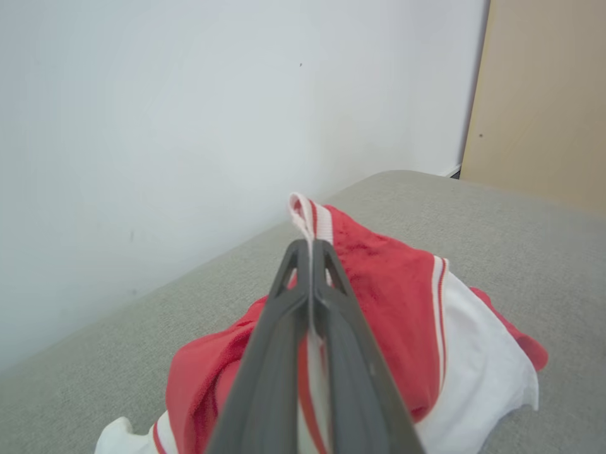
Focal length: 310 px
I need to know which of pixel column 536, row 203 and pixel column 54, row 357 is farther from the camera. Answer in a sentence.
It would be pixel column 536, row 203.

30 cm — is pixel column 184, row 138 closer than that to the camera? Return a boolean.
False

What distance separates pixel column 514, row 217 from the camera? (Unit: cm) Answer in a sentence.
It's 47.4 cm away.

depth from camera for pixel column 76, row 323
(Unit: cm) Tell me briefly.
About 43.6 cm from the camera.

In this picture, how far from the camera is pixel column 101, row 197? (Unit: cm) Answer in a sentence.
The depth is 41.3 cm.

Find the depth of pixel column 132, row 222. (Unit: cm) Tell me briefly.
Somewhere near 45.2 cm.

